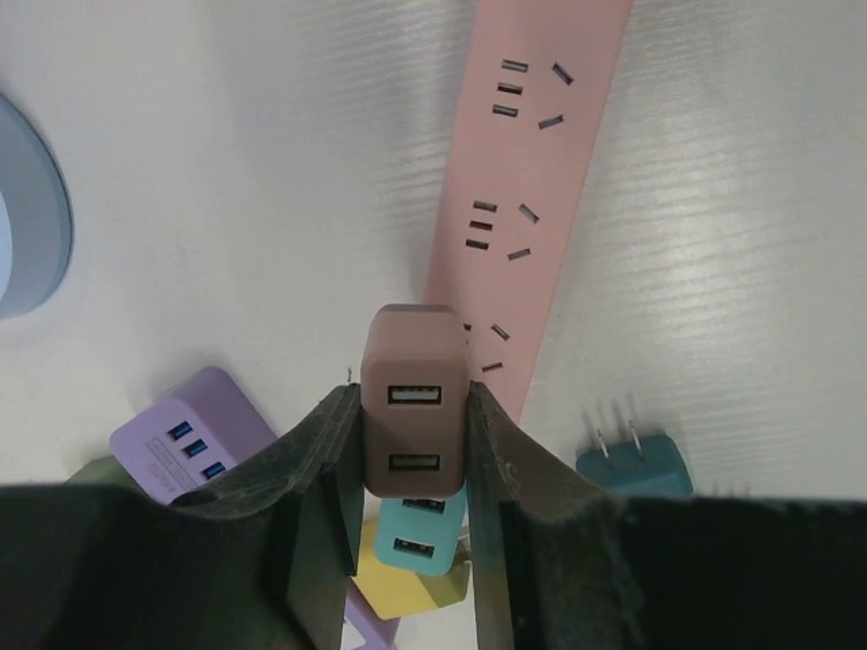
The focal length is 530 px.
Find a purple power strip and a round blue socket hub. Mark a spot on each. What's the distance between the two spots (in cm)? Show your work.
Purple power strip: pixel (206, 427), depth ≈ 21.5 cm
Round blue socket hub: pixel (34, 203), depth ≈ 20.4 cm
Gap in the image plane ≈ 10.9 cm
Depth gap = 21.5 - 20.4 = 1.1 cm
Distance = √(gap in the image plane² + depth gap²) = √(10.9² + 1.1²) = 11.0 cm
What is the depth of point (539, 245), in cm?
17.4
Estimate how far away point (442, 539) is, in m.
0.162
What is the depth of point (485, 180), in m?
0.169
